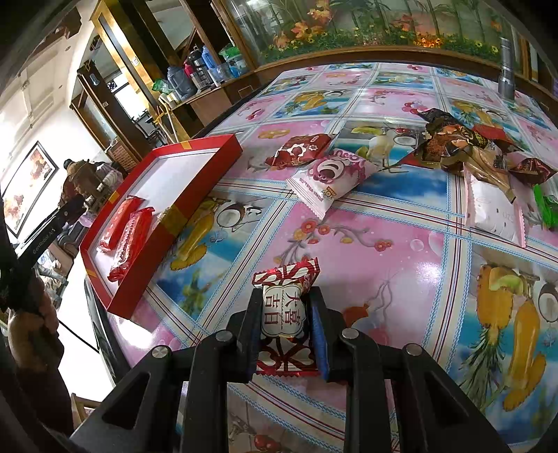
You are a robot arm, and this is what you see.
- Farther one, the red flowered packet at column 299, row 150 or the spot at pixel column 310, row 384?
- My answer is the red flowered packet at column 299, row 150.
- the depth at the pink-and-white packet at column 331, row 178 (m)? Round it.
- Roughly 0.15 metres from the viewpoint.
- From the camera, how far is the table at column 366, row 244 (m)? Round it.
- It's roughly 0.14 metres from the lens.
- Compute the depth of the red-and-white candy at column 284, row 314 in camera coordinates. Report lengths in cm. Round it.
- 10 centimetres or so.
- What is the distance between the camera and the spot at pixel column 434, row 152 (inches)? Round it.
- Depth: 5 inches.
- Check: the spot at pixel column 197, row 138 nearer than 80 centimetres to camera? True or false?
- true
